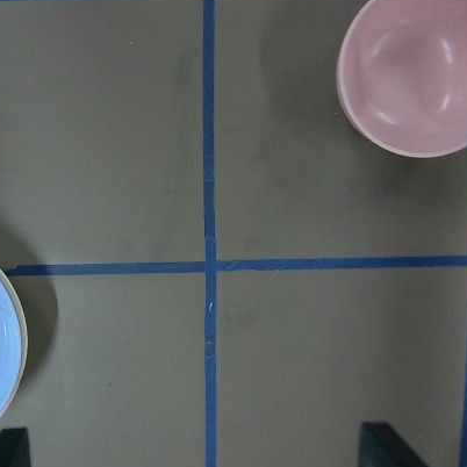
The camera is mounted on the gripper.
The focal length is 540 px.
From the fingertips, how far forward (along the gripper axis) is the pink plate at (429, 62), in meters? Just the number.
0.310
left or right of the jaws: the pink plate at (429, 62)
right
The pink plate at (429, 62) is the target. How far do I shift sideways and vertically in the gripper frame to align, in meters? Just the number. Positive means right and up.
0.222, 0.183
